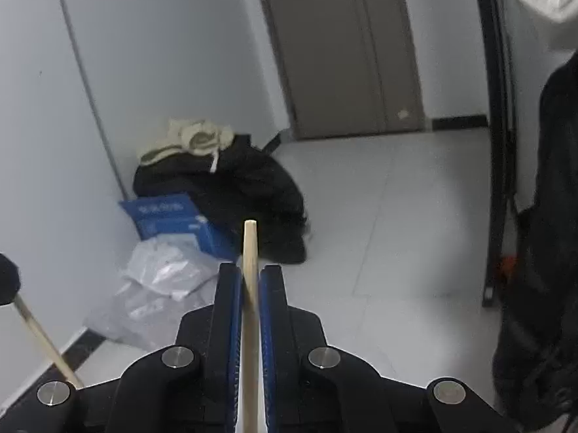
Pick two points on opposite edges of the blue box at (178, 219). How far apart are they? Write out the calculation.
True size ≈ 34.2 cm
Endpoints: (120, 205), (219, 230)
Apparent size = √((219 - 120)² + (230 - 205)²) = 102 px
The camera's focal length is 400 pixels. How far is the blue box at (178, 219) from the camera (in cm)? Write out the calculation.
Depth = focal length × true size / apparent size = 400 × 34.2 / 102 = 134.1 cm
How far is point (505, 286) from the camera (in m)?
0.859
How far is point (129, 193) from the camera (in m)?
1.357
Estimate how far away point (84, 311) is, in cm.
112.6
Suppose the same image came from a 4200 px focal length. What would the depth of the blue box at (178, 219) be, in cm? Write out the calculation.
Depth = focal length × true size / apparent size = 4200 × 34.2 / 102 = 1408.2 cm
